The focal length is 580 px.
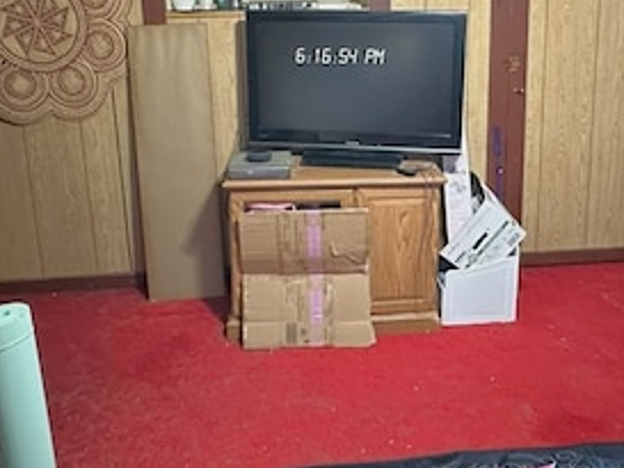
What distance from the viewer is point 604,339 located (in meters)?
2.44

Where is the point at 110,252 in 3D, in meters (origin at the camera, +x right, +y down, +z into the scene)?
(-0.98, 0.05, 2.96)

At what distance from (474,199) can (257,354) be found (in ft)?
3.77

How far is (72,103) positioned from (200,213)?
775mm

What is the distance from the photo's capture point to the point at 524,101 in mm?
2723

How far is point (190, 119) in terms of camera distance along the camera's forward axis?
264 cm

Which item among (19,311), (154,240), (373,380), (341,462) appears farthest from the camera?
(154,240)

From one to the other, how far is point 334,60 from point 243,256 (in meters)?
0.93

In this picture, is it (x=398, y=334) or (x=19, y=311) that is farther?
(x=398, y=334)

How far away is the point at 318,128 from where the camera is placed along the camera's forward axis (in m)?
2.58

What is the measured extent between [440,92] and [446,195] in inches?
18.0

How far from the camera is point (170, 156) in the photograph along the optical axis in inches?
106

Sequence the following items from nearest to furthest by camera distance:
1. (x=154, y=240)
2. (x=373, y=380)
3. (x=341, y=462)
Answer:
(x=341, y=462)
(x=373, y=380)
(x=154, y=240)

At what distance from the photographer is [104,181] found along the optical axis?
2.82 m

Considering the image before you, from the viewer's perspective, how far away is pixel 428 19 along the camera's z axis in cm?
232

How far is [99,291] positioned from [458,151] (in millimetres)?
1865

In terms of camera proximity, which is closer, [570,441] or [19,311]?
[19,311]

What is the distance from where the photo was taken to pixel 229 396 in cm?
225

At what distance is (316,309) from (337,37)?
1.16m

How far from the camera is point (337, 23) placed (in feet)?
7.85

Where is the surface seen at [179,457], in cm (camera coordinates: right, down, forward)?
(-41, 66, 201)

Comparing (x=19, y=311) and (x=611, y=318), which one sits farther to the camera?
(x=611, y=318)

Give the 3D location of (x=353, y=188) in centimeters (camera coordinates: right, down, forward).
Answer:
(18, -21, 241)
